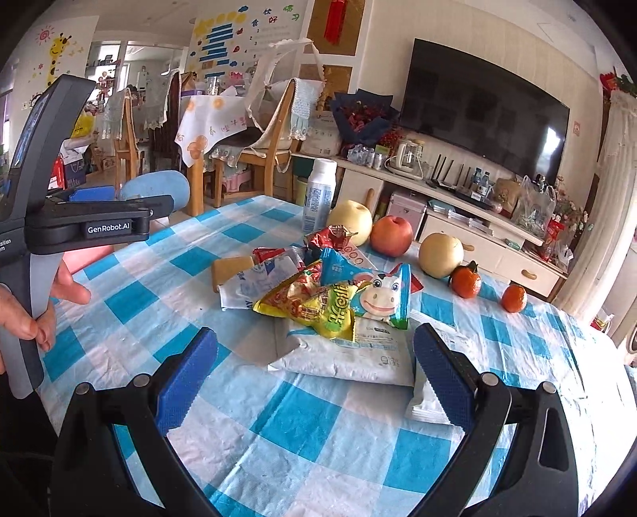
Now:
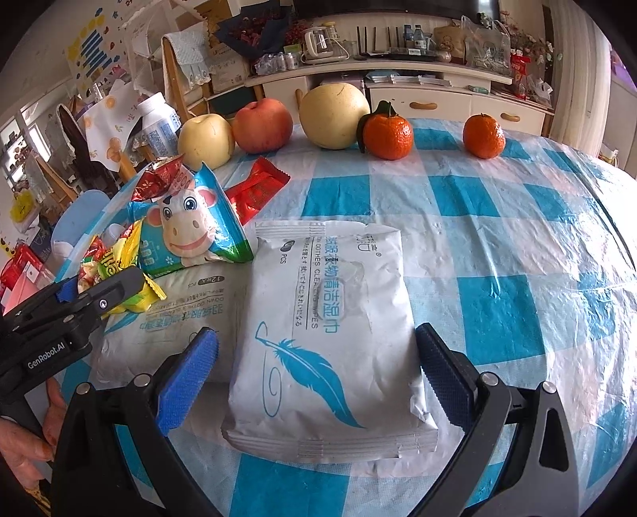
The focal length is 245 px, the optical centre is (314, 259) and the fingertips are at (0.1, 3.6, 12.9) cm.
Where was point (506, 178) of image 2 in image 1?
[518, 327]
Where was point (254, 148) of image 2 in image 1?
[385, 250]
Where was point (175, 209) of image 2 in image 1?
[385, 285]
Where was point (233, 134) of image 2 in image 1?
[374, 231]
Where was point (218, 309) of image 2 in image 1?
[393, 348]
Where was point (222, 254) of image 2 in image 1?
[392, 320]
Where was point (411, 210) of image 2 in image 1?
[473, 331]
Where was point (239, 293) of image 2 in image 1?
[402, 344]
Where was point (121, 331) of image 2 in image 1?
[313, 338]
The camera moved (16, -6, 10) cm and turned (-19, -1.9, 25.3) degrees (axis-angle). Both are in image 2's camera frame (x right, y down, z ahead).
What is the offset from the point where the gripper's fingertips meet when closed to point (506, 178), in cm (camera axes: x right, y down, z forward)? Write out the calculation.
Match in image 1: (518, 327)
Lens distortion: too large to triangulate
Depth by eye ≈ 18.2 cm
Right of the camera ≈ 19.5 cm
Down from the camera ≈ -8.3 cm
Offset = (right, down, depth) - fingertips = (19.5, -8.3, 18.2) - (0.1, 3.6, 12.9) = (19.4, -11.9, 5.3) cm
Between the fingers? no
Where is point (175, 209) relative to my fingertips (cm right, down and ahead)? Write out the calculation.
Match in image 1: (385, 285)
Lens distortion: too large to triangulate
Depth by eye ≈ 13.8 cm
Right of the camera ≈ -9.0 cm
Down from the camera ≈ -3.2 cm
Offset = (right, down, depth) - fingertips = (-9.0, -3.2, 13.8) - (0.1, 3.6, 12.9) = (-9.1, -6.8, 0.9) cm
Between the fingers? no
